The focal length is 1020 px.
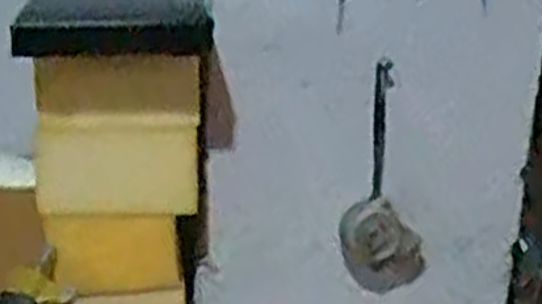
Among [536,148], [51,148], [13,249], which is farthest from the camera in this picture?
[13,249]

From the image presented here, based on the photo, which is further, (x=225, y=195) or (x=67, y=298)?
(x=225, y=195)

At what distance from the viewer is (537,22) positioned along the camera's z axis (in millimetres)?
1055

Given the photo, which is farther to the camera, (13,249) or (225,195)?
(13,249)

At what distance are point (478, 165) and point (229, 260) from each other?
0.274 metres

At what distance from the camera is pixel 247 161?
101.5 cm

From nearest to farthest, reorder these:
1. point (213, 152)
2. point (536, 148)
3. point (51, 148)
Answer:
point (51, 148) < point (213, 152) < point (536, 148)

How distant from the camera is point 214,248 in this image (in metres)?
1.008

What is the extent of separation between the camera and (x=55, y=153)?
858 millimetres

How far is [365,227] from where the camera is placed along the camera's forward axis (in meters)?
0.993

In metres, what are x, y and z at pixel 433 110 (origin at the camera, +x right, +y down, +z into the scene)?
(0.162, -0.042, 1.039)

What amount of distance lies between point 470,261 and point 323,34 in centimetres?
27.9

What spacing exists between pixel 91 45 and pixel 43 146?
96 mm

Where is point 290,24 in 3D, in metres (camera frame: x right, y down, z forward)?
(0.020, -0.129, 1.033)

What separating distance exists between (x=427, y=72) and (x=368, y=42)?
0.221 feet

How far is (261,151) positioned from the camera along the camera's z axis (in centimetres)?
102.7

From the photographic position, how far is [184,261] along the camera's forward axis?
3.217 ft

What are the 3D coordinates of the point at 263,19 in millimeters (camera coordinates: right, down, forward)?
(-8, -132, 1009)

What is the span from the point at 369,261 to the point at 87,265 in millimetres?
272

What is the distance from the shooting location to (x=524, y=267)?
110.0cm

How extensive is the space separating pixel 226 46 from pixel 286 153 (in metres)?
0.147

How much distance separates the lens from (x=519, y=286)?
1.092 metres

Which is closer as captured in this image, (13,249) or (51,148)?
(51,148)
